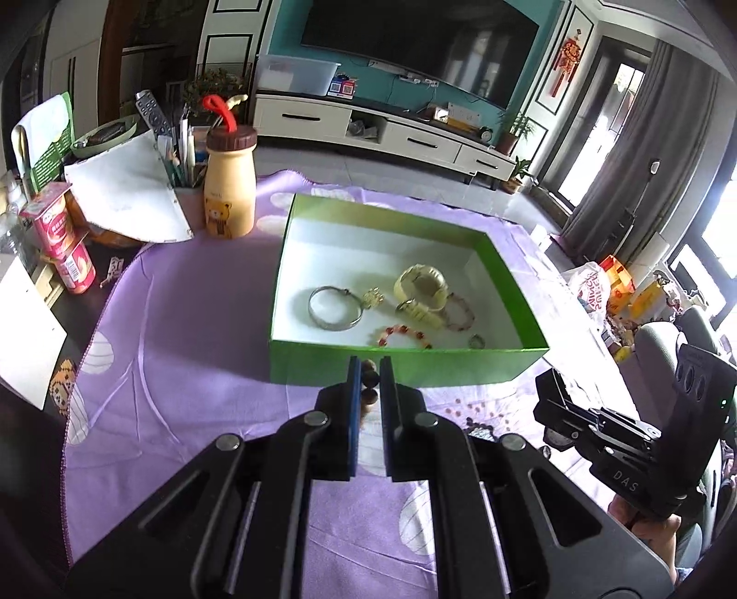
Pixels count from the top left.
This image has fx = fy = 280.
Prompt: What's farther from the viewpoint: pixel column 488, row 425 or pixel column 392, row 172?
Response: Pixel column 392, row 172

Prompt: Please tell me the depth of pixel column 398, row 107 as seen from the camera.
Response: 1.77 metres

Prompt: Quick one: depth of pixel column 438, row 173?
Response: 2.05 metres

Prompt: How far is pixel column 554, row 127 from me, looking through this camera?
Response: 1.99 metres

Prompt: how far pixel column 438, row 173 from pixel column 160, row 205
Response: 2.12 metres

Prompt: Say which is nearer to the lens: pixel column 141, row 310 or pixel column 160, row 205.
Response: Pixel column 141, row 310

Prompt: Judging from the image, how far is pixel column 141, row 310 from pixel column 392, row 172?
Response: 1.81 metres

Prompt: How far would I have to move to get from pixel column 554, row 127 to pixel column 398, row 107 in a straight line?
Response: 1.65 metres

